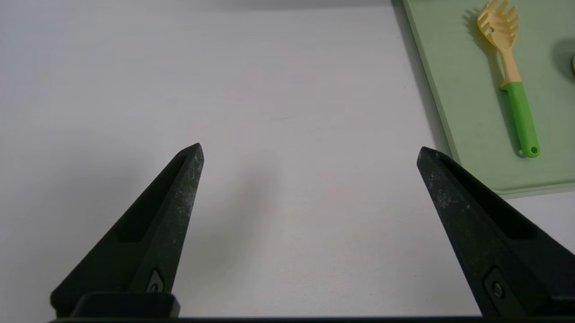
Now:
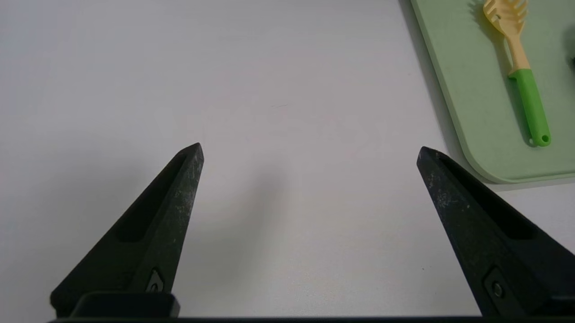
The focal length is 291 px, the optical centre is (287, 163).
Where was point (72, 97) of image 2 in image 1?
[81, 109]
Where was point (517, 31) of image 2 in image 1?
[510, 44]
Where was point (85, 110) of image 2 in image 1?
[92, 122]
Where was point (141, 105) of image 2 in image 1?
[146, 117]
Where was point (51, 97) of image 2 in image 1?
[61, 109]
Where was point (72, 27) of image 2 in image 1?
[80, 40]
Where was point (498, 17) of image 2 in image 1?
[492, 29]
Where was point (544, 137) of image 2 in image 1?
[533, 149]
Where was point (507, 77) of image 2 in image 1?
[499, 89]
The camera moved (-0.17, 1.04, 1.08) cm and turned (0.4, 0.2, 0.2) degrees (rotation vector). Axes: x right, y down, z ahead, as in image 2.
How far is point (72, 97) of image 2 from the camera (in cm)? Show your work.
Match in image 1: (81, 109)
Lens distortion: small
With the camera's turn undone = (81, 109) rotated by (-0.4, -0.2, -0.2) degrees = (80, 112)
Disparity in y = 112 - 97 = 15 px
Pixels from centre = 112 - 163 = -51 px
Depth = (focal length · move down - pixels from centre · move ahead) / disparity = (291 · 1.04 - (-51) · 1.08) / 15 = (302.64 - (-55.08)) / 15 = 357.72 / 15 = 23.8 cm
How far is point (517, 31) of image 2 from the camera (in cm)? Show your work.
Match in image 1: (510, 44)
Lens distortion: small
With the camera's turn undone = (510, 44) rotated by (-0.4, -0.2, -0.2) degrees = (507, 46)
Disparity in y = 46 - 31 = 15 px
Pixels from centre = 46 - 163 = -117 px
Depth = (focal length · move down - pixels from centre · move ahead) / disparity = (291 · 1.04 - (-117) · 1.08) / 15 = (302.64 - (-126.36)) / 15 = 429 / 15 = 28.6 cm
